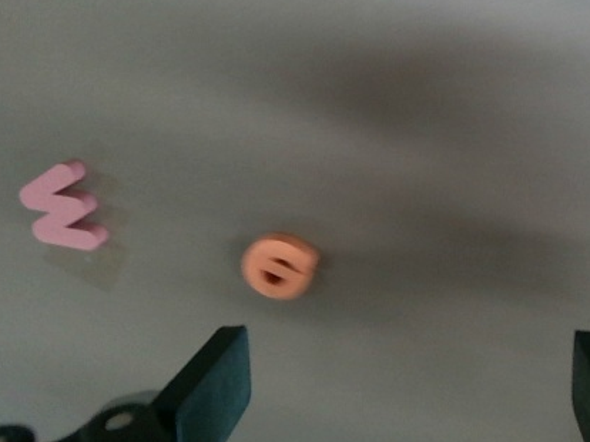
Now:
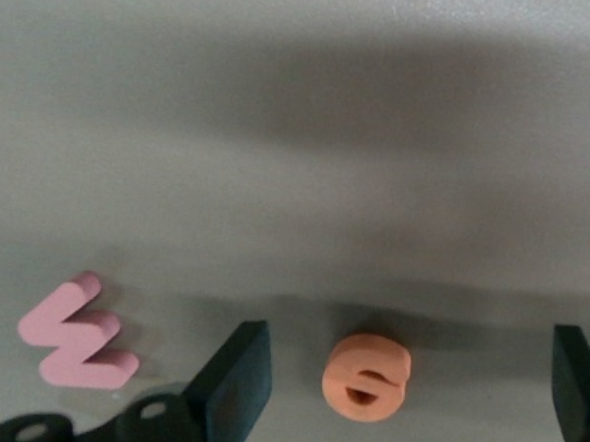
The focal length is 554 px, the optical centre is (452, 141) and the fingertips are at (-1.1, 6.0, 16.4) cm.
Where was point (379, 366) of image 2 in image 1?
[290, 257]
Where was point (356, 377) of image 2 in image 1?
[270, 263]
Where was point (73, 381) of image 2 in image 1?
[57, 240]
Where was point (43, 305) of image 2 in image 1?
[40, 179]
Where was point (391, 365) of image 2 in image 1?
[299, 258]
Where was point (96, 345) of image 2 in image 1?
[77, 215]
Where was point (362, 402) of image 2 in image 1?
[274, 283]
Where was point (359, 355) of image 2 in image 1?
[274, 245]
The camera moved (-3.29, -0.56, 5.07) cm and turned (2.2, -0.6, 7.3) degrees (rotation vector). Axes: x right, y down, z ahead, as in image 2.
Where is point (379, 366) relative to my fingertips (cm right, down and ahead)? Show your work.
In image 1: (290, 257)
Lens distortion: small
With the camera's turn undone = (290, 257) rotated by (-2.2, 0.6, -7.3) degrees = (312, 298)
Parallax in y = 298 - 366 = -68 px
Pixels from centre = 298 - 141 = 157 px
Depth = (focal length * move down - pixels from centre * move ahead) / parallax = (554 * (-0.56) - 157 * 5.07) / (-68) = (-310.24 - 795.99) / (-68) = -1106.23 / (-68) = 16.3 cm
Right of the camera = (x - centre x) * depth / focal length = (379 - 452) * 16.3 / 554 = -2.1 cm
Down from the camera = (y - centre y) * depth / focal length = (366 - 141) * 16.3 / 554 = 6.6 cm
Offset = (right, down, depth) - fingertips = (-2.1, 6.6, 16.3) - (-1.1, 6.0, 16.4) = (-1.0, 0.6, -0.1) cm
Would closing now pinch that exact spot? yes
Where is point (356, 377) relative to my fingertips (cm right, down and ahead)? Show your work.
In image 1: (270, 263)
Lens distortion: small
With the camera's turn undone = (270, 263) rotated by (-2.2, 0.6, -7.3) degrees = (293, 307)
Parallax in y = 307 - 377 = -70 px
Pixels from centre = 307 - 141 = 166 px
Depth = (focal length * move down - pixels from centre * move ahead) / parallax = (554 * (-0.56) - 166 * 5.07) / (-70) = (-310.24 - 841.62) / (-70) = -1151.86 / (-70) = 16.5 cm
Right of the camera = (x - centre x) * depth / focal length = (356 - 452) * 16.5 / 554 = -2.9 cm
Down from the camera = (y - centre y) * depth / focal length = (377 - 141) * 16.5 / 554 = 7.0 cm
Offset = (right, down, depth) - fingertips = (-2.9, 7.0, 16.5) - (-1.1, 6.0, 16.4) = (-1.8, 1.0, 0.1) cm
Would closing now pinch that exact spot? maybe
